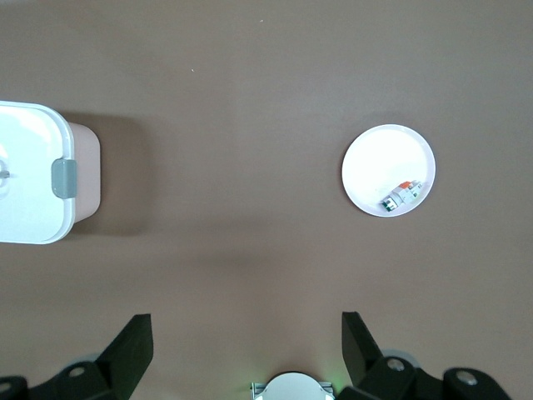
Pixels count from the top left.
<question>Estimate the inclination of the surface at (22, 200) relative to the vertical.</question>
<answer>About 89 degrees</answer>
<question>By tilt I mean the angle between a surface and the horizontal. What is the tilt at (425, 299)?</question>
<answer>About 0 degrees</answer>
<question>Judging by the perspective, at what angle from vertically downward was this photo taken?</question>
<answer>About 9 degrees</answer>
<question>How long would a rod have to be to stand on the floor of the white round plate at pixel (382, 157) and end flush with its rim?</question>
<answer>About 1.0cm</answer>
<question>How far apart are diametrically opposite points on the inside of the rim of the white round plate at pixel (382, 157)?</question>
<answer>About 17.3cm</answer>
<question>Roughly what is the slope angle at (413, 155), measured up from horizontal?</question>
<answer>About 1 degree</answer>
